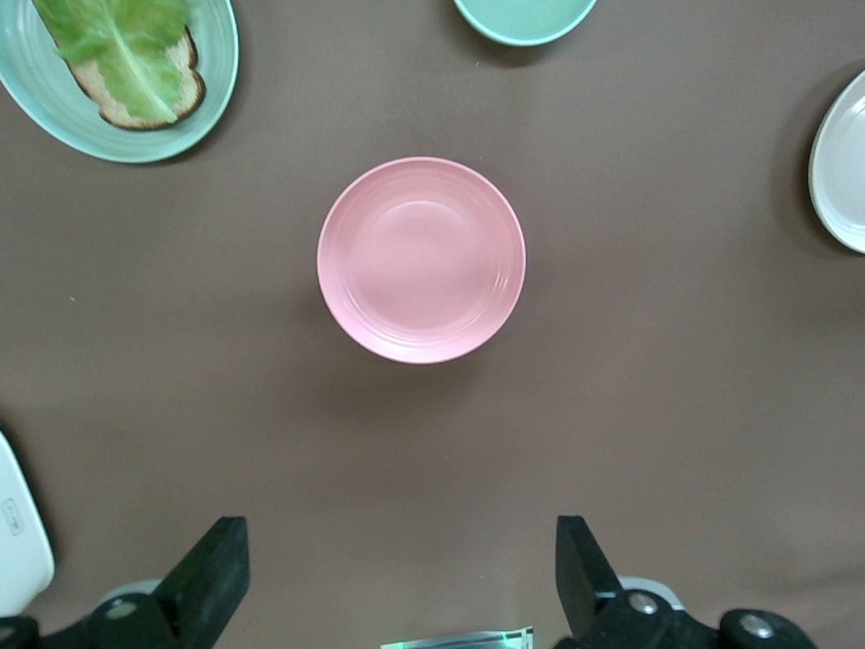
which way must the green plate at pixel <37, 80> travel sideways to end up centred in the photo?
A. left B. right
B

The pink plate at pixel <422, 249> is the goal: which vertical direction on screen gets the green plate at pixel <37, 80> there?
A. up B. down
B

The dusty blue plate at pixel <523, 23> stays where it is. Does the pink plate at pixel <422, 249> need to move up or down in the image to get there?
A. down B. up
B

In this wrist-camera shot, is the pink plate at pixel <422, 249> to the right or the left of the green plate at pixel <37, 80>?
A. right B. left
A

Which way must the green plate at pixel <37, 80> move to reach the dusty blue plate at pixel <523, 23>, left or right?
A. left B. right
B

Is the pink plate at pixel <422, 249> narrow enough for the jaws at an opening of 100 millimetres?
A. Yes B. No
B

